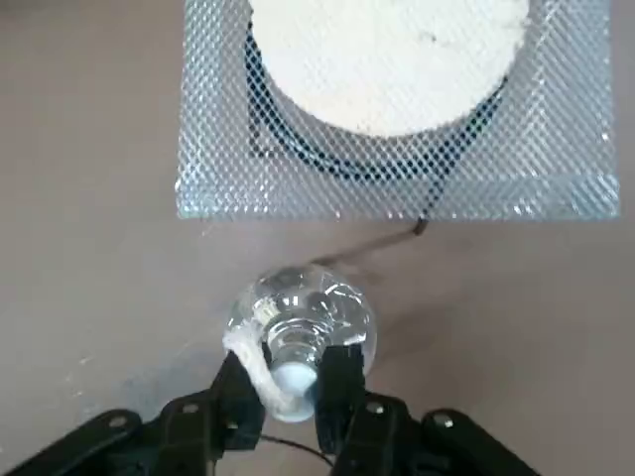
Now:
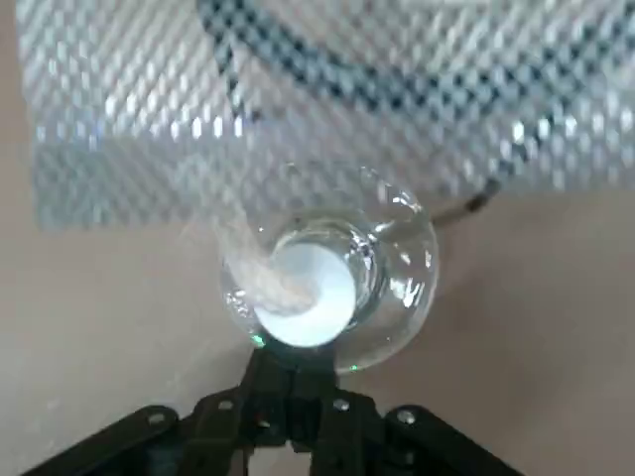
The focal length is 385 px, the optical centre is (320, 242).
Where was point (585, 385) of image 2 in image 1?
[489, 366]
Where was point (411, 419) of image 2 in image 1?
on the gripper
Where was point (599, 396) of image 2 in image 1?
[498, 375]
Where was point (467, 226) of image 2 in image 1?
[412, 245]
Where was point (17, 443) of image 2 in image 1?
[53, 391]
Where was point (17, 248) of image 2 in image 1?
[70, 237]
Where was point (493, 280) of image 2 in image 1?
[428, 285]
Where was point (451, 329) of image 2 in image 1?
[396, 320]
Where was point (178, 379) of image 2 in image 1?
[187, 346]
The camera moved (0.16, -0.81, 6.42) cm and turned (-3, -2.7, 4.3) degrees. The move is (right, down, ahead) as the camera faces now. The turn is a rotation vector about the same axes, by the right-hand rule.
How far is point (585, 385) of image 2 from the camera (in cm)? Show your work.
Same point in image 1: (489, 366)
Lens distortion: small
Corrected for the turn = (489, 366) rotated by (3, 2.7, -4.3) degrees = (517, 333)
Shift in x = 517 - 585 = -68 px
Pixels from centre = 517 - 320 = 197 px
Depth = (focal length * move right - pixels from centre * move ahead) / shift = (385 * 0.16 - 197 * 6.42) / (-68) = (61.6 - 1264.74) / (-68) = -1203.14 / (-68) = 17.7 cm
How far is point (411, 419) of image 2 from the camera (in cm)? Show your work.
Same point in image 1: it moves with the camera, so can't triangulate
Estimated depth ~ 9.9 cm
